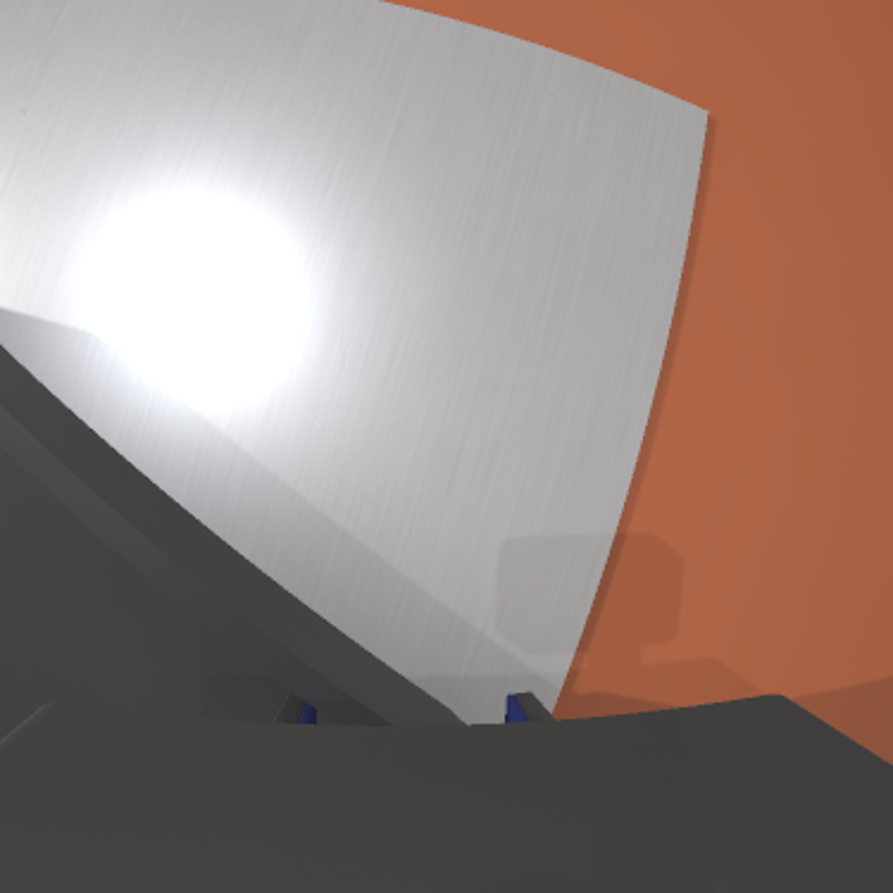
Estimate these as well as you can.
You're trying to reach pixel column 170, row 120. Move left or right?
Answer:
left
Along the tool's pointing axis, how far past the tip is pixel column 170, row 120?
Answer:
1.3 cm
